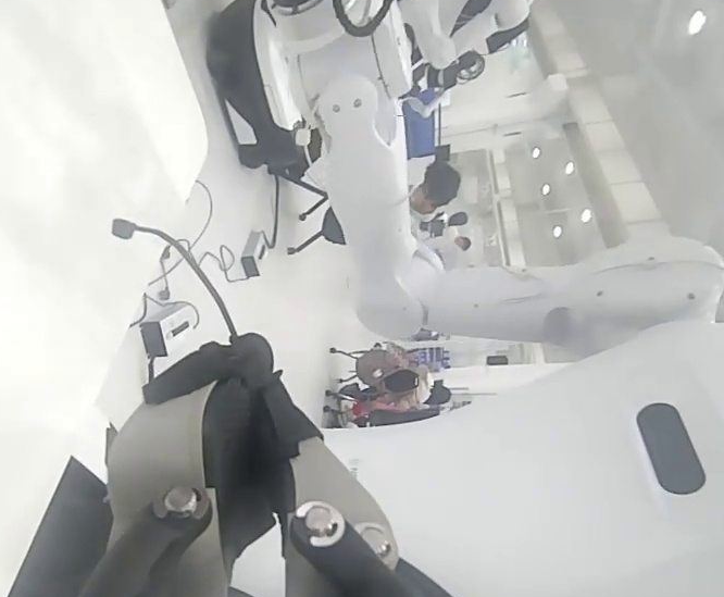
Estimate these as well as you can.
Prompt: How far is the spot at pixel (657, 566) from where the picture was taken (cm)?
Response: Estimated at 31.8 centimetres.

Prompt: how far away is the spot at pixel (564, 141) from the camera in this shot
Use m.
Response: 6.013 metres.

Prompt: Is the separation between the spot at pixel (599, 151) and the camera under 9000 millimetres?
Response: Yep.

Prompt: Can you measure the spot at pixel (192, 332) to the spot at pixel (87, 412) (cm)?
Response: Somewhere around 159.3 centimetres.

